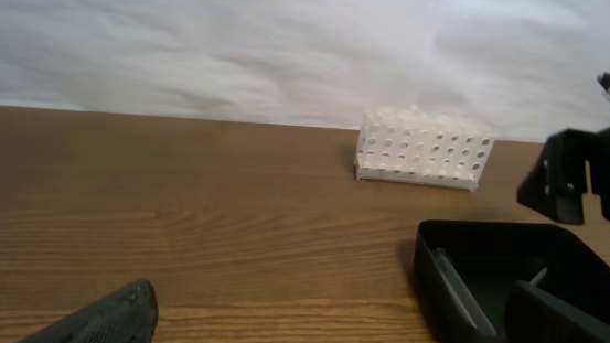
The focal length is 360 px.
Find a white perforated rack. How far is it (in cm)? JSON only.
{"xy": [419, 148], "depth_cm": 48.8}
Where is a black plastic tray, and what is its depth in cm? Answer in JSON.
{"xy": [475, 256], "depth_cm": 38.8}
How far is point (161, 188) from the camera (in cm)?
43.1
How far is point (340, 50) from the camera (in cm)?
58.7
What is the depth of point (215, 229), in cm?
38.1
